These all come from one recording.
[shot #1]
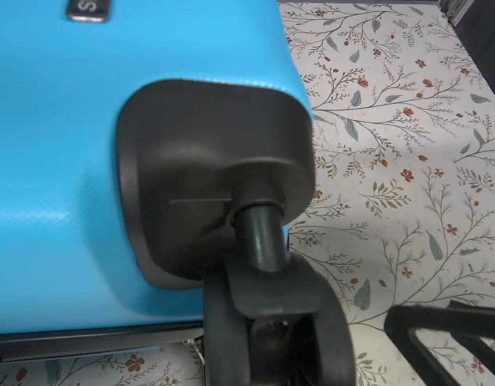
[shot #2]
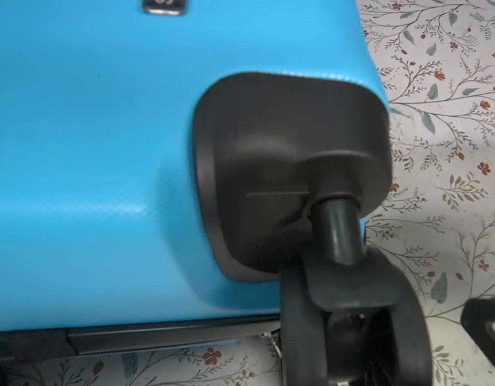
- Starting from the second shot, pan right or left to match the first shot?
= right
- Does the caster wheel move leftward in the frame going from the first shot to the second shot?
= no
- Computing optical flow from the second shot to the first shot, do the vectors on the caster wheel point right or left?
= left
